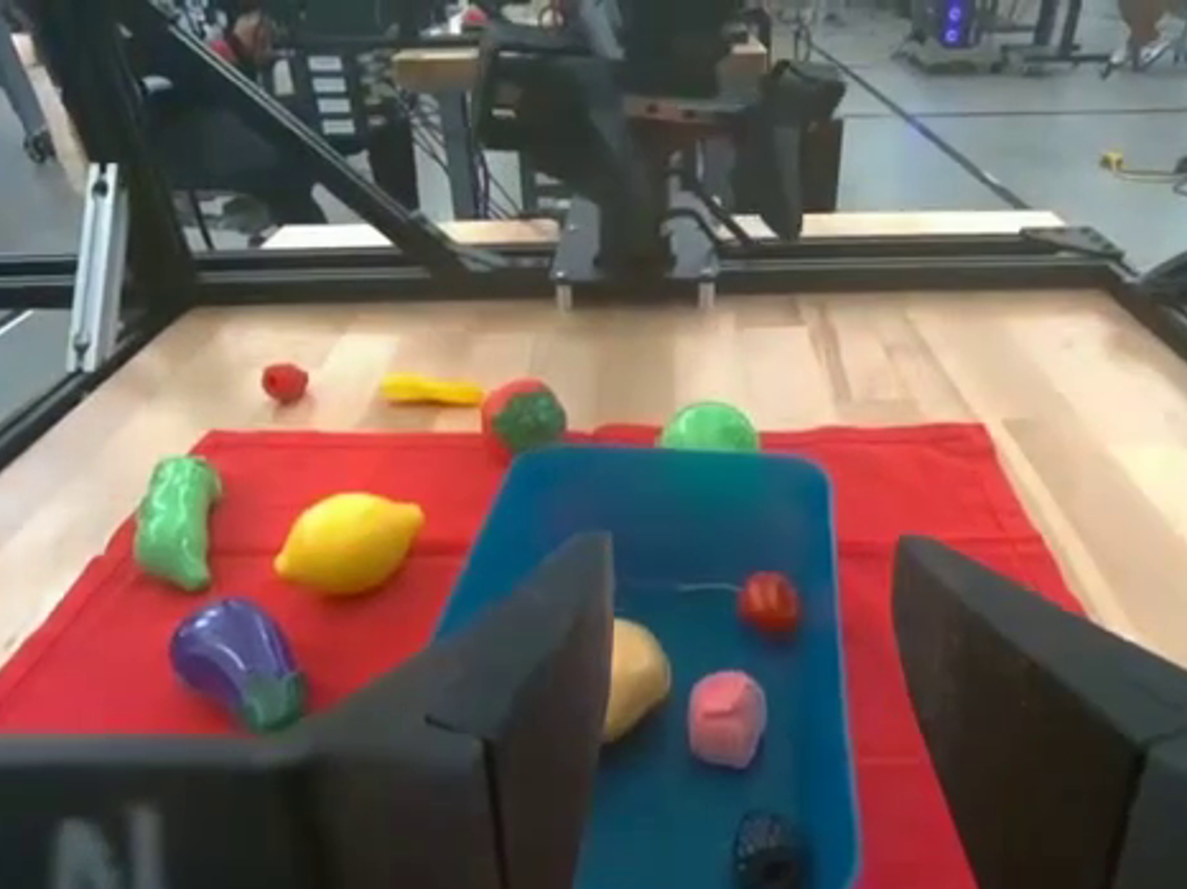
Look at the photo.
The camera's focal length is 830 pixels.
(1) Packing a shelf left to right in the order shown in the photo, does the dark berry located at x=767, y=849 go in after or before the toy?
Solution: After.
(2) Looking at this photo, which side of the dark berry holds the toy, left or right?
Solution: Left.
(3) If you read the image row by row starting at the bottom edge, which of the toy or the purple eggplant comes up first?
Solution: The purple eggplant.
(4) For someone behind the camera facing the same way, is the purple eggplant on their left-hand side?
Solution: Yes.
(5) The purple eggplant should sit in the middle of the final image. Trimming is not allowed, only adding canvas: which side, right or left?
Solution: Left.
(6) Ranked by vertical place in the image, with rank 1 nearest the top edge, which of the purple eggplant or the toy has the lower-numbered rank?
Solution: The toy.
